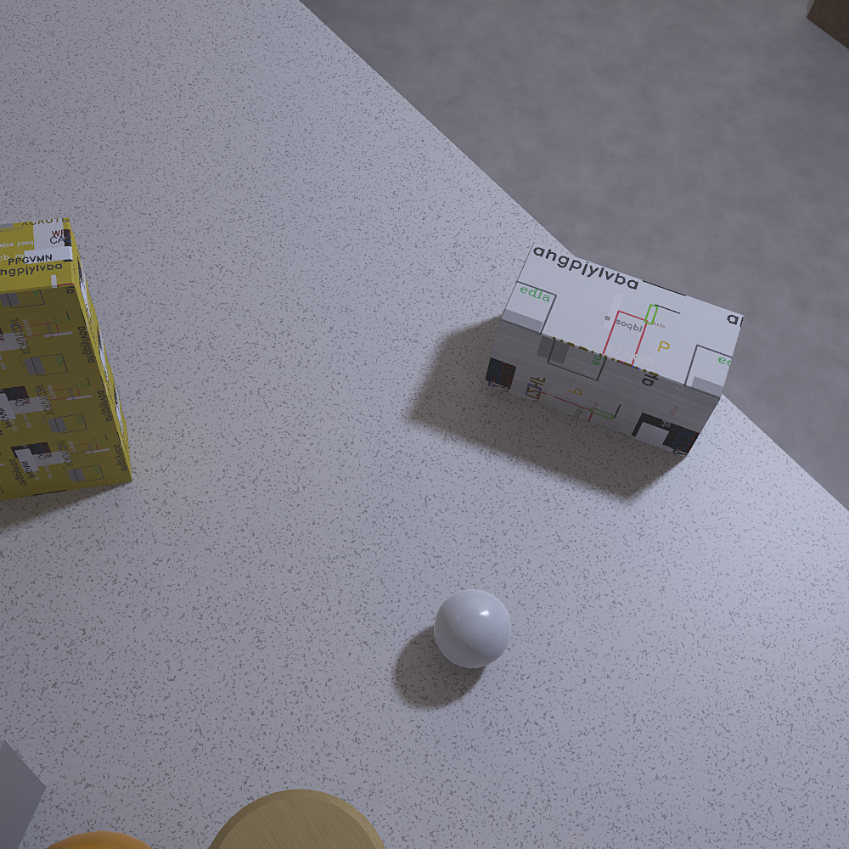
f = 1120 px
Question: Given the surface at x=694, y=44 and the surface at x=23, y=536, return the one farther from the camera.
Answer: surface at x=694, y=44

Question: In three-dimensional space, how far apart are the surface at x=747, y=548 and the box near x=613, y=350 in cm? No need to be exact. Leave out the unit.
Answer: 14

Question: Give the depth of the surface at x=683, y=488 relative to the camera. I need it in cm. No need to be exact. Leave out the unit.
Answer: 65

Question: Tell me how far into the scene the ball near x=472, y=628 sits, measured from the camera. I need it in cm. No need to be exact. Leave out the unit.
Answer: 55

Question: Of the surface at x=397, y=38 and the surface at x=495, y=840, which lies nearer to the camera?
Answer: surface at x=495, y=840

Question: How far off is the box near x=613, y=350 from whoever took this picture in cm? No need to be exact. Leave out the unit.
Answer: 61

